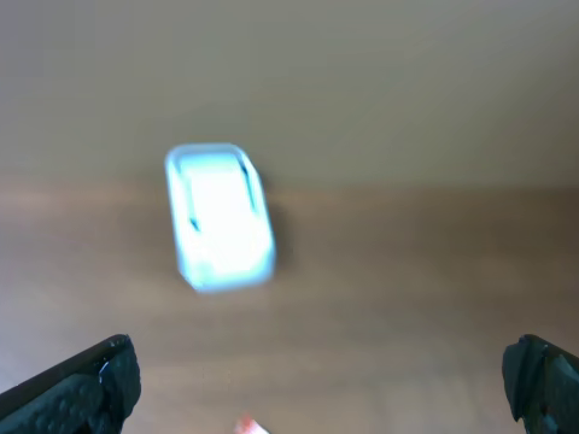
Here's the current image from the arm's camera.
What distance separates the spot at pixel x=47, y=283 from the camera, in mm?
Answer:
406
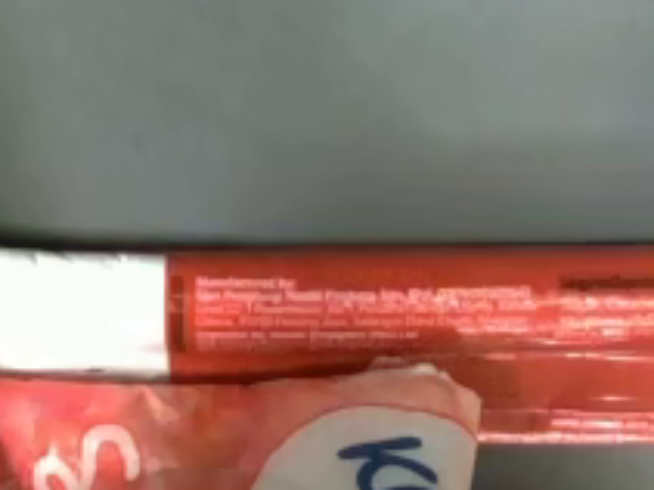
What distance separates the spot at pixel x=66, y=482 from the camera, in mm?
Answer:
96
